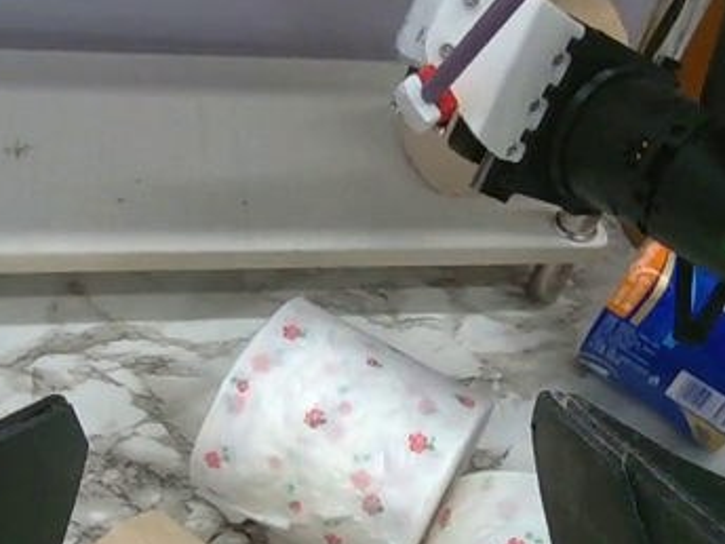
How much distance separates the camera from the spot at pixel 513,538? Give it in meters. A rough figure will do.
0.35
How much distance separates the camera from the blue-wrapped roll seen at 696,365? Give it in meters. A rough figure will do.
0.46
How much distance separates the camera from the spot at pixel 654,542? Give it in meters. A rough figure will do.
0.09
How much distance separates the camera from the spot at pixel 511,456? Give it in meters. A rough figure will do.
0.49
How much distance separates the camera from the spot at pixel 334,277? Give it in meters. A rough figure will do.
0.57
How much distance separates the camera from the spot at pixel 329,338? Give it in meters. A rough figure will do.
0.40
